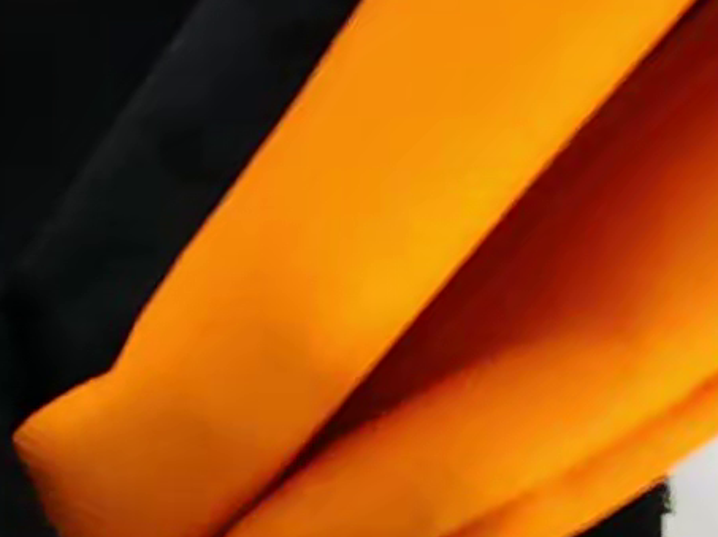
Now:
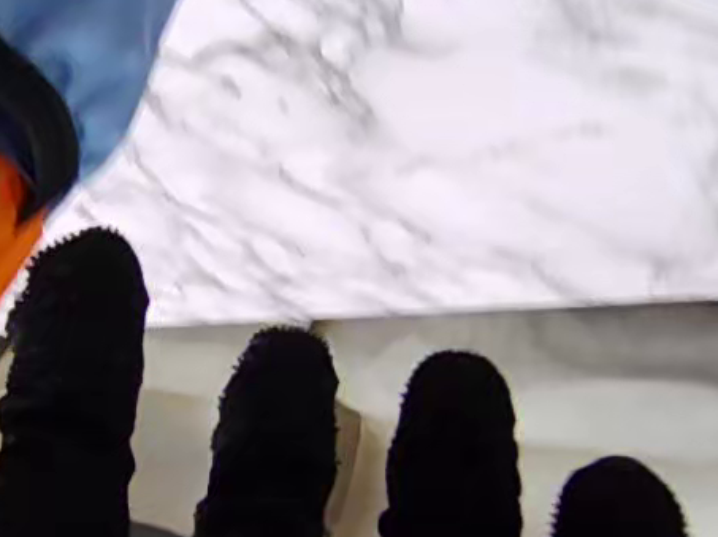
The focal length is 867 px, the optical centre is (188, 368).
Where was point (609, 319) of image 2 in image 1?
out of view
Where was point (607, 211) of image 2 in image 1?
out of view
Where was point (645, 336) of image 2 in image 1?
out of view
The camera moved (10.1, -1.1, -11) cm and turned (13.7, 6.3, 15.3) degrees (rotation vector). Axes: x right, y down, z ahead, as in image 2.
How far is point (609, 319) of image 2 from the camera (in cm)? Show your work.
In image 1: out of view, so can't triangulate
Estimated depth ~ 65.6 cm
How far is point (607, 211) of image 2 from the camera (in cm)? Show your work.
In image 1: out of view, so can't triangulate
Estimated depth ~ 37.4 cm
